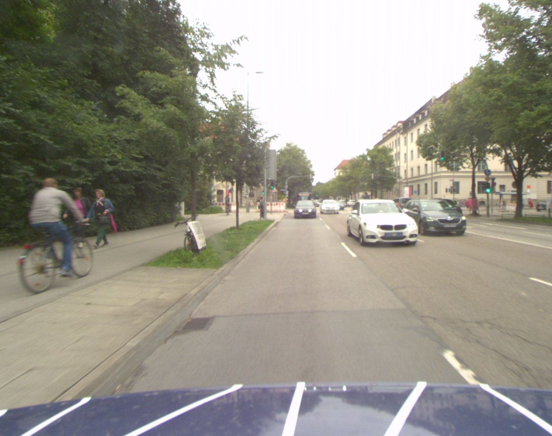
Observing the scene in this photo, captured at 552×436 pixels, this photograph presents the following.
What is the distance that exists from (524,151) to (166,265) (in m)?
26.9

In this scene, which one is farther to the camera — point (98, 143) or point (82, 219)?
point (98, 143)

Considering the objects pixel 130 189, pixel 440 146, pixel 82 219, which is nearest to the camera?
pixel 82 219

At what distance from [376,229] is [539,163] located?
23.6 meters

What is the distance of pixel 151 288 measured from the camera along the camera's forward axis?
664 centimetres

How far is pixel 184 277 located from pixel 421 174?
250ft

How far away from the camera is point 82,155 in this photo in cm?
1251

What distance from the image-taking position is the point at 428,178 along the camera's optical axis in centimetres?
7076

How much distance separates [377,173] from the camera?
7444cm

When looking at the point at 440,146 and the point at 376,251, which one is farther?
the point at 440,146

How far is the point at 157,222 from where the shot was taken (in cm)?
1896

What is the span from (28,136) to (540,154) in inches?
1092

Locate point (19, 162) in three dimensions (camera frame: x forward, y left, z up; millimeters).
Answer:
(11400, 7735, 1713)

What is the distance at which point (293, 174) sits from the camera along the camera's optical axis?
6869 cm

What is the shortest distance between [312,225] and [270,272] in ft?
53.0

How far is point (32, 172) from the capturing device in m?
11.5

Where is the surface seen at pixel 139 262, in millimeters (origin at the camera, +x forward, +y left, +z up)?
(8988, 3270, -1081)

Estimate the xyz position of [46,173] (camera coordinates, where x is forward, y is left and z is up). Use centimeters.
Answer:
(1140, 693, 136)

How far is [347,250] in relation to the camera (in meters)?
12.2

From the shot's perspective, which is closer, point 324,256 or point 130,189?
point 324,256

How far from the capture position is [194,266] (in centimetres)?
819

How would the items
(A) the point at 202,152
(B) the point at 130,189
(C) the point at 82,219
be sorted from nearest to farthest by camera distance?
(A) the point at 202,152
(C) the point at 82,219
(B) the point at 130,189

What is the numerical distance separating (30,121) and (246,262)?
25.6 feet
